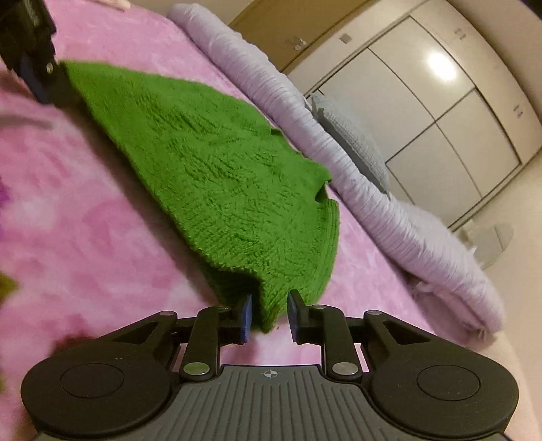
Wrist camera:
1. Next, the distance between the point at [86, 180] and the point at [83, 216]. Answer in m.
Approximately 0.031m.
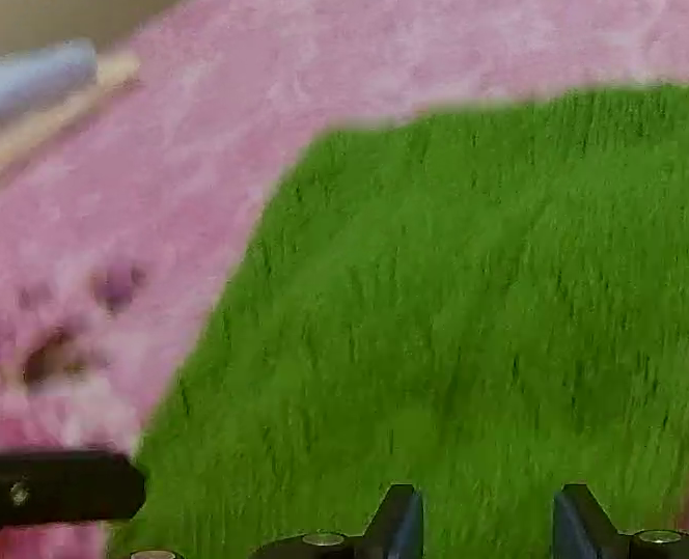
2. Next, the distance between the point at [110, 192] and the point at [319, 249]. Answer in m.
Approximately 0.327m.
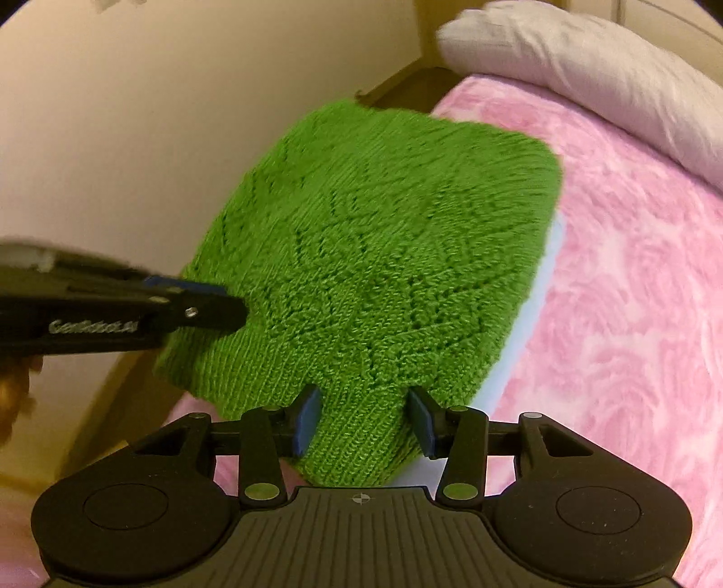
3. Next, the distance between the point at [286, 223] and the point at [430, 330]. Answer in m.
Approximately 0.108m.
